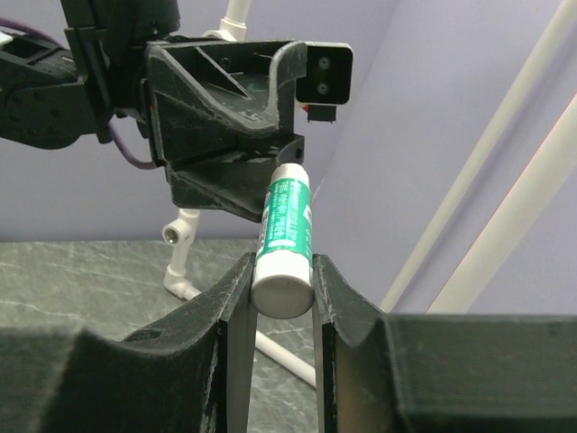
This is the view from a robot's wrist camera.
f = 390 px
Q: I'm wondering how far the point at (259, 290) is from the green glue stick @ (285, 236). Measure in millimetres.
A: Roughly 22 millimetres
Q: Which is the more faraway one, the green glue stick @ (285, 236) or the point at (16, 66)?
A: The point at (16, 66)
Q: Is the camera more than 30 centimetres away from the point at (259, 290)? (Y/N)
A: N
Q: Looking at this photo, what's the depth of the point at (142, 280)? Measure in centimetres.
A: Roughly 73.3 centimetres
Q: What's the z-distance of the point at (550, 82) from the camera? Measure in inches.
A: Roughly 21.6 inches
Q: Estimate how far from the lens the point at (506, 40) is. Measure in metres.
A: Roughly 0.602 metres
